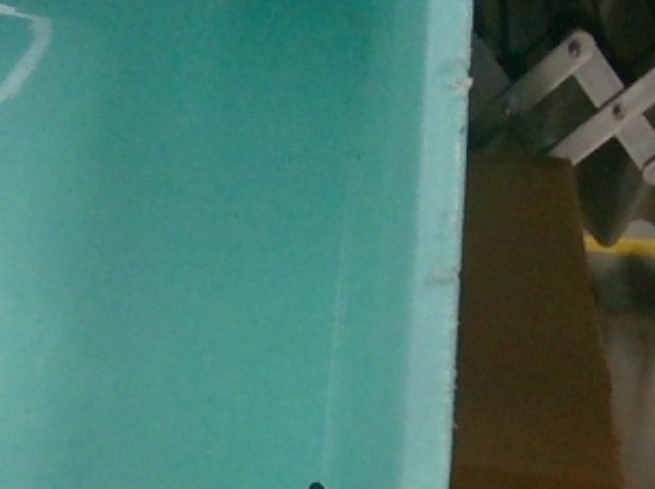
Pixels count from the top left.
the spot at pixel (26, 166) z distance from camera (centimeters): 17.8
range to the spot at pixel (198, 98) (centimeters): 18.3
measured depth of the spot at pixel (22, 34) (centimeters): 18.8
camera depth of the spot at pixel (157, 308) (centimeters): 17.0
estimated depth of the spot at pixel (208, 39) (centimeters): 18.8
the spot at pixel (128, 96) observed depth (centimeters): 18.3
the spot at pixel (272, 104) z distance from camera (centimeters): 18.2
